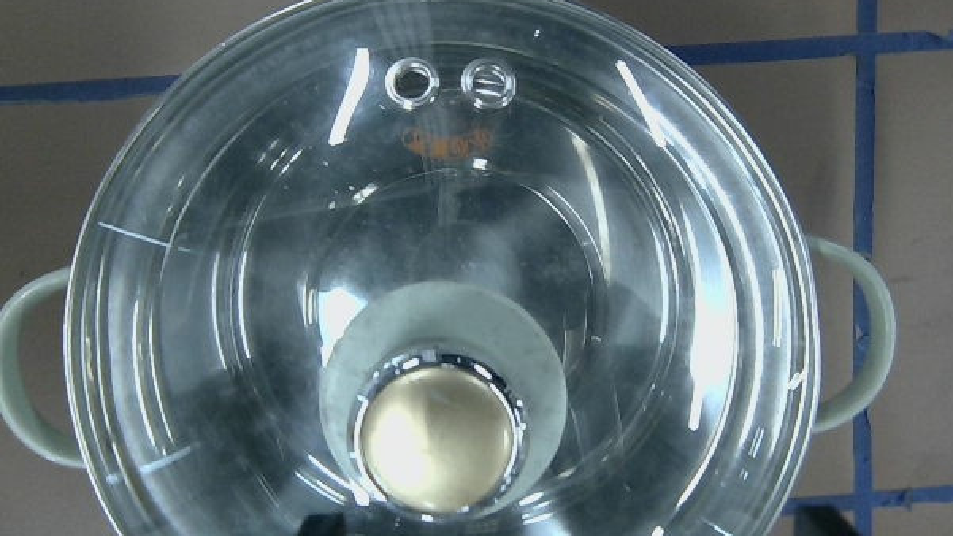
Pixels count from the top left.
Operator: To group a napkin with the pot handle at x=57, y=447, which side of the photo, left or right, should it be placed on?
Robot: Left
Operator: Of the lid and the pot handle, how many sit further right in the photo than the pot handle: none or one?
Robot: One
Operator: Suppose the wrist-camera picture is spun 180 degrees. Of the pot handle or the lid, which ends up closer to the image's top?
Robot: The pot handle
